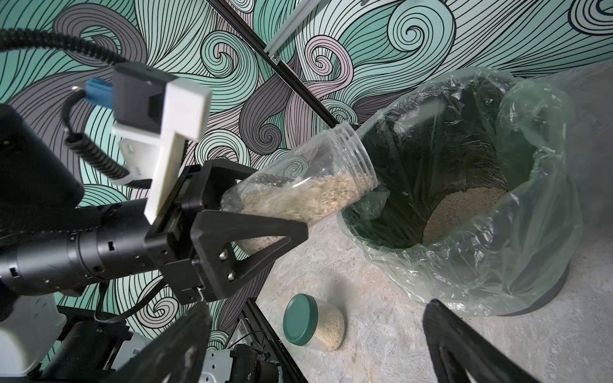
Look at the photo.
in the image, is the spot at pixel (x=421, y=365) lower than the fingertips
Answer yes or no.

Yes.

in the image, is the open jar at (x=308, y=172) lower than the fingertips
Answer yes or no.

No.

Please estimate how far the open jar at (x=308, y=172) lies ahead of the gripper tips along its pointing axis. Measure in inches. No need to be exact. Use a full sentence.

The approach depth from the fingertips to the open jar at (x=308, y=172) is about 4in.

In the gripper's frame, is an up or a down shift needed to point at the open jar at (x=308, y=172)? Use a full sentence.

In the gripper's frame, pointing straight at the open jar at (x=308, y=172) requires the gripper to move up.

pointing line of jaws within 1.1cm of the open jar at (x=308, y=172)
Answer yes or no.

no

